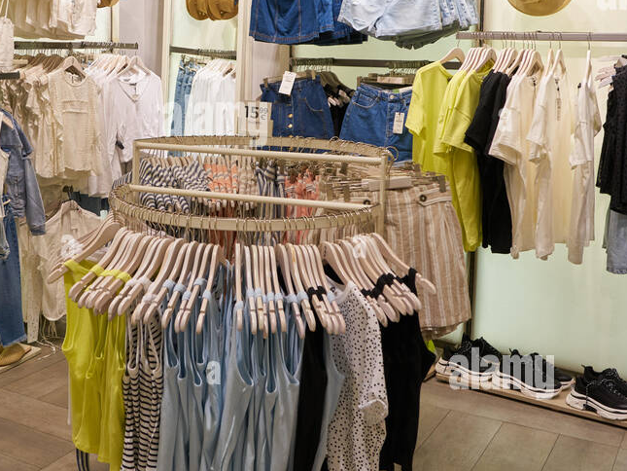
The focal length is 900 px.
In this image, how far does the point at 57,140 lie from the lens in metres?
4.35

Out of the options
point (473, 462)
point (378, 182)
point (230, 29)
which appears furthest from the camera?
point (230, 29)

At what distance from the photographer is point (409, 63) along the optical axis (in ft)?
15.7

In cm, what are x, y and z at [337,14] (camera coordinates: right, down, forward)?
(12, -114, 458)

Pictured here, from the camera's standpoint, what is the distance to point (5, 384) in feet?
13.8

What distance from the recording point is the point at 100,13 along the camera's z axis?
5.19 m

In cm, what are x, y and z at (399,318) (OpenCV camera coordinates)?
(23, 22, 251)

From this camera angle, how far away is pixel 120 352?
8.10 ft

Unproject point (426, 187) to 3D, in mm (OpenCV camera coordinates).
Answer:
(399, -176, 3269)

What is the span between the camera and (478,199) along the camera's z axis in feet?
14.2

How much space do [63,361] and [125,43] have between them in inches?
80.3

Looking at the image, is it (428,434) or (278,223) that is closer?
(278,223)

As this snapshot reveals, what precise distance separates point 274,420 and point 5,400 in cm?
211

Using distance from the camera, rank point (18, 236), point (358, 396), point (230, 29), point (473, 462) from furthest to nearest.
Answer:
point (230, 29)
point (18, 236)
point (473, 462)
point (358, 396)

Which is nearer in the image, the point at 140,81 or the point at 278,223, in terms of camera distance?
the point at 278,223

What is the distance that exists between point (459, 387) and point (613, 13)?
6.27 feet

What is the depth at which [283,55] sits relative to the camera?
5.23 m

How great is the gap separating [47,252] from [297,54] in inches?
72.6

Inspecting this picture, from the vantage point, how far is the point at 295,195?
10.5 ft

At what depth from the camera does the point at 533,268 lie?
472cm

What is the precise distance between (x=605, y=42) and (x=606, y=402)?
5.37 feet

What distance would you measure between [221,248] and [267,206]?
0.65 m

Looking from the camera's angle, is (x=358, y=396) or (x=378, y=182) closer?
(x=358, y=396)
